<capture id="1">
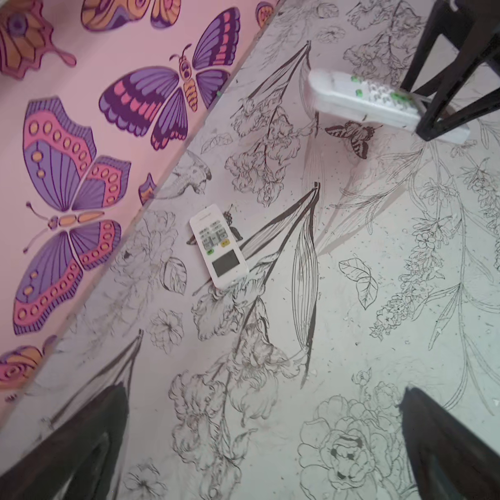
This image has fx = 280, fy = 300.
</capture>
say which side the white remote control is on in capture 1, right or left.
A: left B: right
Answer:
B
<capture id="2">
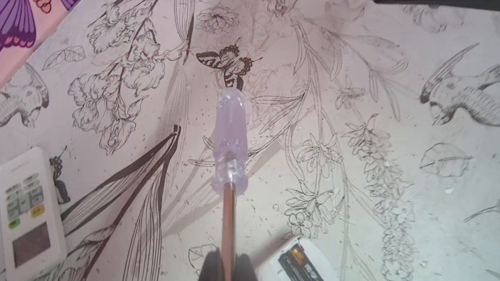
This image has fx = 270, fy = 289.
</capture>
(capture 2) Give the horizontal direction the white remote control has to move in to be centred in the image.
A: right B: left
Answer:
A
